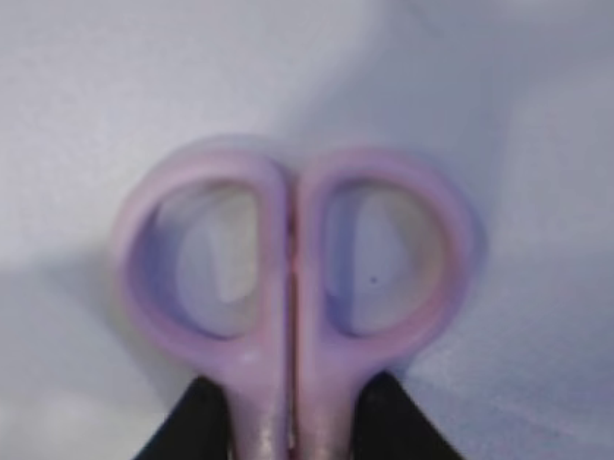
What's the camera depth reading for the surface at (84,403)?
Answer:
About 12.1 centimetres
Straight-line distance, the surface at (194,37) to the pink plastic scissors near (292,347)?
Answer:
About 5.0 centimetres
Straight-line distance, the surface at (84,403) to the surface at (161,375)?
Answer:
About 1.4 centimetres
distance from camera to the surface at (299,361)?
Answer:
About 11.3 centimetres
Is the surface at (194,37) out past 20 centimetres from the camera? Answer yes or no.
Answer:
No
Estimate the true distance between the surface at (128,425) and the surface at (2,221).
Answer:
About 4.0 centimetres
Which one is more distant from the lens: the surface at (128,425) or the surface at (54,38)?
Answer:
The surface at (128,425)
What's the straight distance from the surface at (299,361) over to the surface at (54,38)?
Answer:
About 6.0 centimetres
